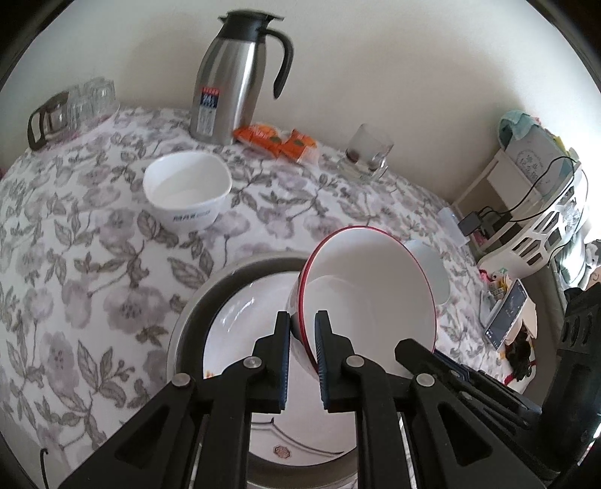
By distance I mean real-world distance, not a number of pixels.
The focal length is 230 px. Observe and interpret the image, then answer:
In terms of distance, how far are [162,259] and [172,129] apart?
0.326 metres

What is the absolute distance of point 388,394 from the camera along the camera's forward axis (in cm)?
6.0

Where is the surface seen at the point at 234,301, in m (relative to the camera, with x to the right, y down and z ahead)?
(-0.055, 0.037, 0.189)

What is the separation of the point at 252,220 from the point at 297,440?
277 millimetres

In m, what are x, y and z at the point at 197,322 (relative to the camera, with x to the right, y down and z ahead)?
(-0.082, 0.051, 0.166)

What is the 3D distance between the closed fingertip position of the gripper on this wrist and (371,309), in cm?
7.8

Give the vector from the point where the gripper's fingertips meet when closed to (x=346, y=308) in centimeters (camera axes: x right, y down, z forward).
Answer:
(3.8, 0.4, 4.6)

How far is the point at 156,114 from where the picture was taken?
39.6cm

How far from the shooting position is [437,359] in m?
0.116

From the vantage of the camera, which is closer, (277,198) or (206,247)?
(206,247)

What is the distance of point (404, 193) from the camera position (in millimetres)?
536

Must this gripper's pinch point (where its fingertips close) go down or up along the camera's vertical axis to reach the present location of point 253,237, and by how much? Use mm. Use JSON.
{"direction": "up", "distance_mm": 63}

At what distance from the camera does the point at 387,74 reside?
0.386 meters

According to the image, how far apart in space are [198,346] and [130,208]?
236 mm

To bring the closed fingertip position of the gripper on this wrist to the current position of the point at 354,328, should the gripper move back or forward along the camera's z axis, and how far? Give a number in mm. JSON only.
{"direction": "forward", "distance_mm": 44}

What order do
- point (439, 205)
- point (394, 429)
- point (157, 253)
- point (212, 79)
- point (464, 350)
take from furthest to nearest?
point (439, 205), point (464, 350), point (212, 79), point (157, 253), point (394, 429)

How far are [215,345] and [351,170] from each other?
42.8 cm

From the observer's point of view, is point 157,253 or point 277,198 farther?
point 277,198

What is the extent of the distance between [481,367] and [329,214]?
444mm

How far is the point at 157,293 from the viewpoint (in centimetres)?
22.0

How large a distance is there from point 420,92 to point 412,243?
417 millimetres

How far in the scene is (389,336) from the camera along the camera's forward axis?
0.166 m

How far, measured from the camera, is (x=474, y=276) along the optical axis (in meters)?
0.475

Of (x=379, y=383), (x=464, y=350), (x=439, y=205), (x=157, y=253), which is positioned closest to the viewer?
(x=379, y=383)

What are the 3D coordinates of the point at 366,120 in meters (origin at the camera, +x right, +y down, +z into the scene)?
(0.171, -0.352, 0.496)

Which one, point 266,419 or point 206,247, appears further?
point 206,247

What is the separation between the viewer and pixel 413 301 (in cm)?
16.2
